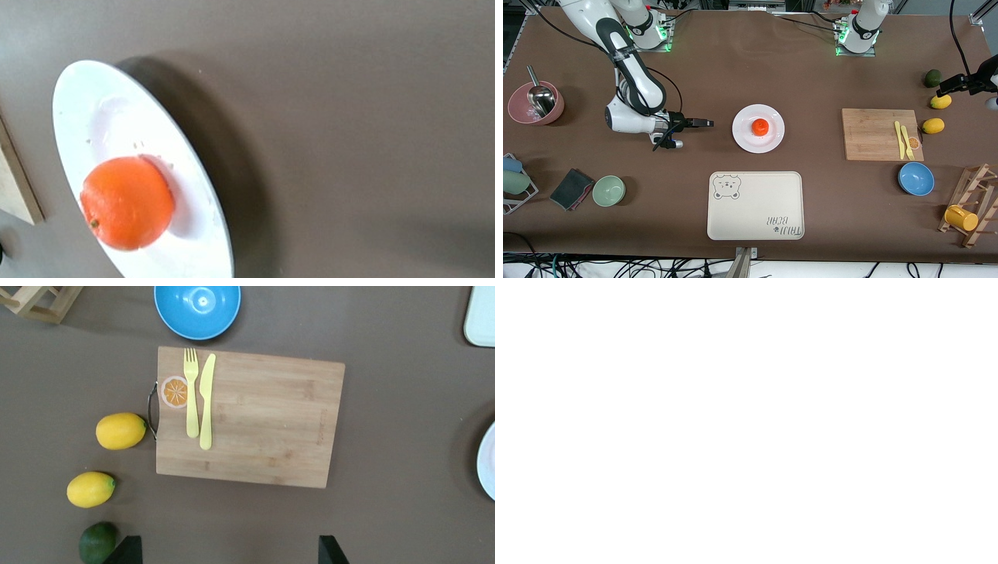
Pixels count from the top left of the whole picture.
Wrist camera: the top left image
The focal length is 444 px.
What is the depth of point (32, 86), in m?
0.473
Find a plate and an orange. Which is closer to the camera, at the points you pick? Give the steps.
Plate: at (101, 114), depth ≈ 35.7 cm
Orange: at (127, 203), depth ≈ 31.8 cm
Compare the depths: 31.8 < 35.7
Answer: orange
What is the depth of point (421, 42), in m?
0.176
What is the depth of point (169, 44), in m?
0.285
